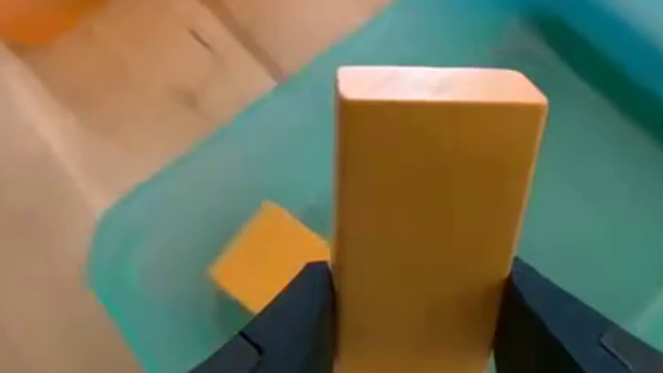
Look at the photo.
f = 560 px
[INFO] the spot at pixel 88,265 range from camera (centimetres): 22
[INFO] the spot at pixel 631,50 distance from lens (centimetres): 19
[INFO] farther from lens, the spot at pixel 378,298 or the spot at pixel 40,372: spot at pixel 40,372
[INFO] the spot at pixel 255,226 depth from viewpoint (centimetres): 19
